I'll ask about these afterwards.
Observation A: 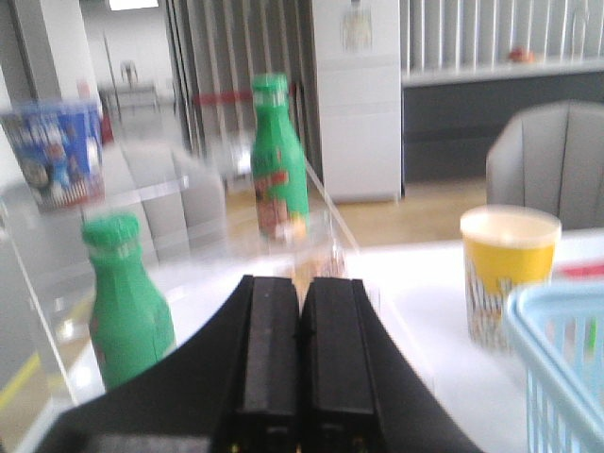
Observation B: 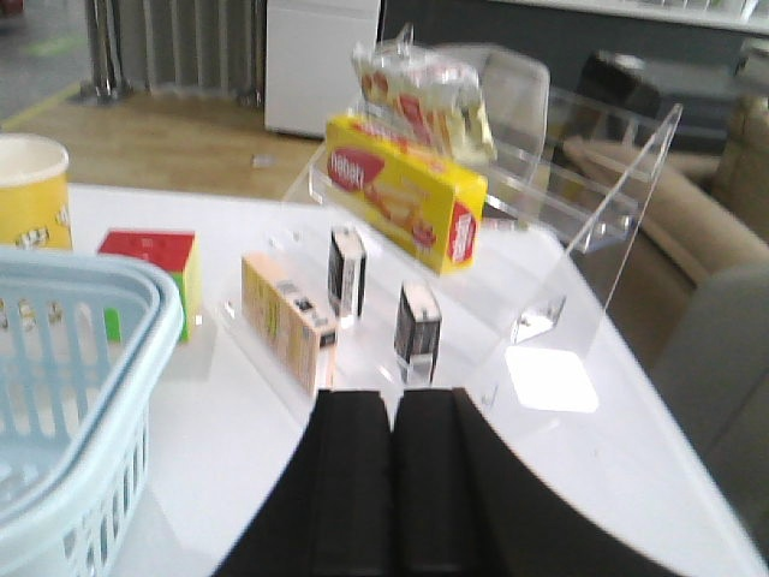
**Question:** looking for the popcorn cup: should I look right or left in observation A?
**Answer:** Right.

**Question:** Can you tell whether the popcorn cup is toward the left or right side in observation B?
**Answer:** Left.

